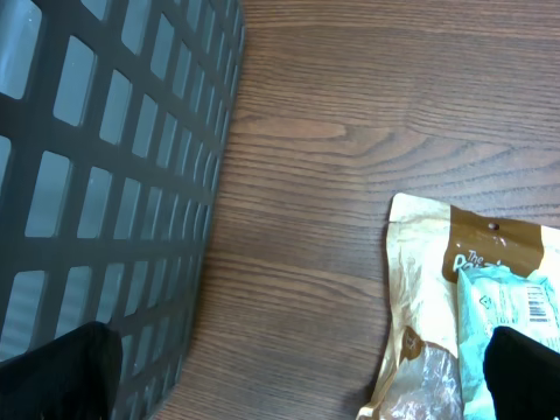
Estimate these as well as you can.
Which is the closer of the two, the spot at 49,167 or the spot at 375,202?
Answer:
the spot at 49,167
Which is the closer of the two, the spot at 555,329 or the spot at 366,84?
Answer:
the spot at 555,329
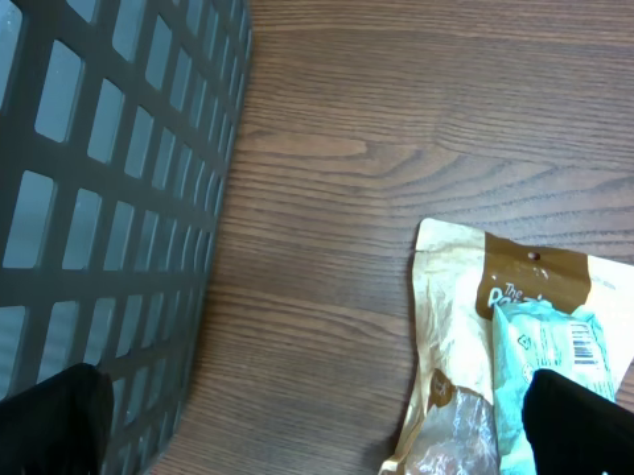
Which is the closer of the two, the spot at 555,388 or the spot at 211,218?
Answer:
the spot at 555,388
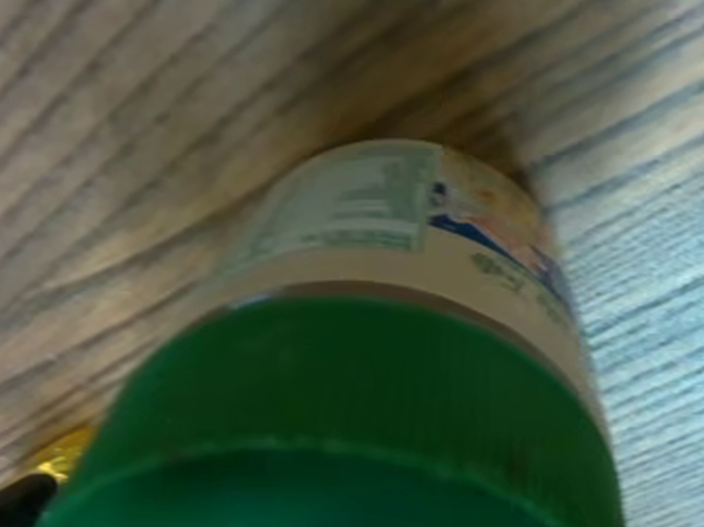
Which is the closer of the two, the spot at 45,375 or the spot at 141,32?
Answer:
the spot at 141,32
